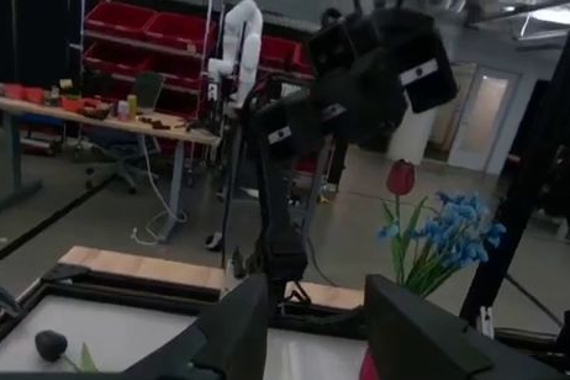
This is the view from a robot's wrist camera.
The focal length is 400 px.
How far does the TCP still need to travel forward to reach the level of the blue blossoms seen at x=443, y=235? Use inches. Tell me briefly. 12.9 inches in the pointing direction.
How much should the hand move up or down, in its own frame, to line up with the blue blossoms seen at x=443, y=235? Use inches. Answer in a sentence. Move the gripper 4.3 inches down.
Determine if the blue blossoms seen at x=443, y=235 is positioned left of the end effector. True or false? False.
